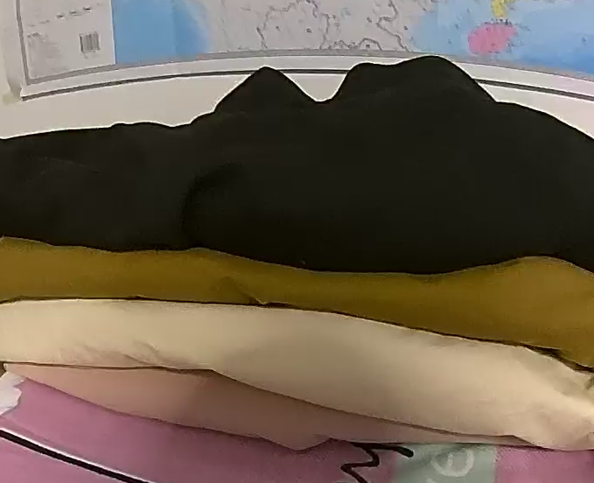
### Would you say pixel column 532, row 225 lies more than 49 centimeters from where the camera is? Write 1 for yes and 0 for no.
0

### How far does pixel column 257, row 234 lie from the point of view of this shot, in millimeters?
Roughly 214 millimeters

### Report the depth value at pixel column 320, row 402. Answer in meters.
Roughly 0.218 meters

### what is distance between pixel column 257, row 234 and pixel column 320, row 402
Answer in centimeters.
Roughly 7.4 centimeters

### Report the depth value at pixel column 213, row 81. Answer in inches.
Roughly 17.9 inches

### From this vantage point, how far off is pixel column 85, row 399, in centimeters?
Roughly 25.3 centimeters

